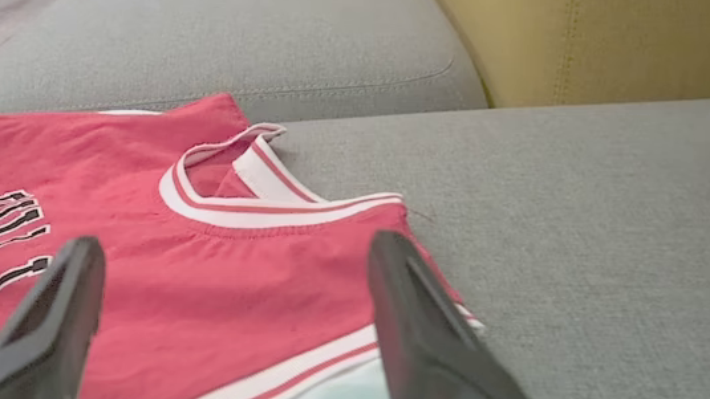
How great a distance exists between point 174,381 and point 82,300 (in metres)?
0.138

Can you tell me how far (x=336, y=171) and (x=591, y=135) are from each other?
147 millimetres

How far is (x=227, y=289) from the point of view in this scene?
25.2 centimetres

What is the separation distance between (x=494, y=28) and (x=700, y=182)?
13.38 inches

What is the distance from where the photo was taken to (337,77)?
23.73 inches

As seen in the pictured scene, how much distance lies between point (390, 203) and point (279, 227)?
0.049m

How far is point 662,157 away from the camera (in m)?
0.370

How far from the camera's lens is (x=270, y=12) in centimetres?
69.1

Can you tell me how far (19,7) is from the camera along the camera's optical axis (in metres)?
2.338

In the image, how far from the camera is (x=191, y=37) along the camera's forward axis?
648 mm

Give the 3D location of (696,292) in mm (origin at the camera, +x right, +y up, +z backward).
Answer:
(125, -35, -271)

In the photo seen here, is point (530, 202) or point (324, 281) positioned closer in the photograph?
point (324, 281)

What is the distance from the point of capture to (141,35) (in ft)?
2.162

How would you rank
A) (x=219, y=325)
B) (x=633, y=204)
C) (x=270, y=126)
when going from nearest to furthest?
(x=219, y=325) → (x=633, y=204) → (x=270, y=126)

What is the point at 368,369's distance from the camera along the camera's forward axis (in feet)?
0.744

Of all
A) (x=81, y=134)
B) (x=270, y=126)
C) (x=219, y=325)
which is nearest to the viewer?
(x=219, y=325)

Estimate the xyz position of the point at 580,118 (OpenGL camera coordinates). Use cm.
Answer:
(13.3, 4.9, -42.7)

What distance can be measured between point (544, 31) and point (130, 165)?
0.365 meters

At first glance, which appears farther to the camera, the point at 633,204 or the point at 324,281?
the point at 633,204

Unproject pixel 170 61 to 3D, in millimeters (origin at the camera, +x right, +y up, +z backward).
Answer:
(-179, 135, -619)

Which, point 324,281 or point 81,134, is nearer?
point 324,281

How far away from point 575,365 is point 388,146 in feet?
0.598

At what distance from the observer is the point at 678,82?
1.790 ft
